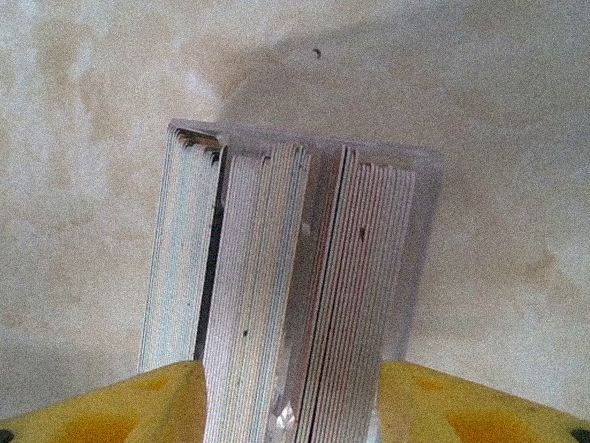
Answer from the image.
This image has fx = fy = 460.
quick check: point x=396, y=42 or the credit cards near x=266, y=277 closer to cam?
The credit cards near x=266, y=277
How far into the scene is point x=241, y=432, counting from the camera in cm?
12.3 cm
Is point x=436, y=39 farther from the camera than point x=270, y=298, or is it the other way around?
Point x=436, y=39
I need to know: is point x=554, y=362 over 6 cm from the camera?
Yes
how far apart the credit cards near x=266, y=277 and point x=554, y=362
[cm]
10.0 cm
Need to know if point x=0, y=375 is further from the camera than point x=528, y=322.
Yes
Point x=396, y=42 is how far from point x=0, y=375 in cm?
32.1 cm
